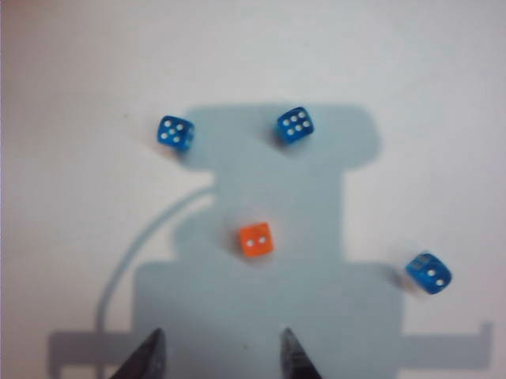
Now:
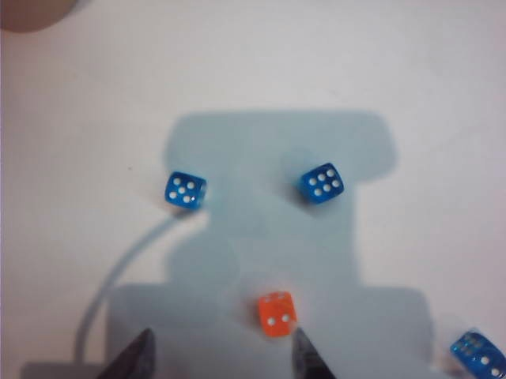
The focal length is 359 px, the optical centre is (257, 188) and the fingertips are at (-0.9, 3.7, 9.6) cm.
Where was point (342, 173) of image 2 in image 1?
[314, 118]
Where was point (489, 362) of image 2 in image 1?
[434, 273]
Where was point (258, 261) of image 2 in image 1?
[239, 196]
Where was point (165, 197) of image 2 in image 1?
[157, 138]
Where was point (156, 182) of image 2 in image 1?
[149, 126]
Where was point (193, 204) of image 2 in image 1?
[181, 144]
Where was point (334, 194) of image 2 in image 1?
[304, 133]
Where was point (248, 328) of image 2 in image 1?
[231, 253]
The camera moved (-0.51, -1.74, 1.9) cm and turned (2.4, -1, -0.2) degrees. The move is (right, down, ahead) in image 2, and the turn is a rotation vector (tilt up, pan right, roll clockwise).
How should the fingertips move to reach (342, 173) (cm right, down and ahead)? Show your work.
Match in image 1: (314, 118)
Lens distortion: small
With the camera's turn undone = (314, 118) rotated by (-2.4, 1, 0.2) degrees = (320, 134)
Shift in y = 134 - 173 = -39 px
Pixels from centre = 134 - 188 = -54 px
Depth = (focal length × move down - pixels from centre × move ahead) / shift = (359 × (-1.74) - (-54) × 1.9) / (-39) = (-624.66 - (-102.6)) / (-39) = -522.06 / (-39) = 13.4 cm
Right of the camera = (x - centre x) × depth / focal length = (342 - 257) × 13.4 / 359 = 3.2 cm
Down from the camera = (y - centre y) × depth / focal length = (173 - 188) × 13.4 / 359 = -0.6 cm
From the fingertips = (right, down, depth) - fingertips = (3.2, -0.6, 13.4) - (-0.9, 3.7, 9.6) = (4.1, -4.3, 3.8) cm
Would the fingertips close on that exact spot? no
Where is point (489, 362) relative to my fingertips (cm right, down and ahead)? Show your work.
Match in image 1: (434, 273)
Lens distortion: small
With the camera's turn undone = (434, 273) rotated by (-2.4, 1, 0.2) degrees = (444, 291)
Shift in y = 291 - 362 = -71 px
Pixels from centre = 291 - 188 = 103 px
Depth = (focal length × move down - pixels from centre × move ahead) / shift = (359 × (-1.74) - 103 × 1.9) / (-71) = (-624.66 - 195.7) / (-71) = -820.36 / (-71) = 11.6 cm
Right of the camera = (x - centre x) × depth / focal length = (489 - 257) × 11.6 / 359 = 7.5 cm
Down from the camera = (y - centre y) × depth / focal length = (362 - 188) × 11.6 / 359 = 5.6 cm
From the fingertips = (right, down, depth) - fingertips = (7.5, 5.6, 11.6) - (-0.9, 3.7, 9.6) = (8.4, 1.9, 2.0) cm
Would the fingertips close on that exact spot? no
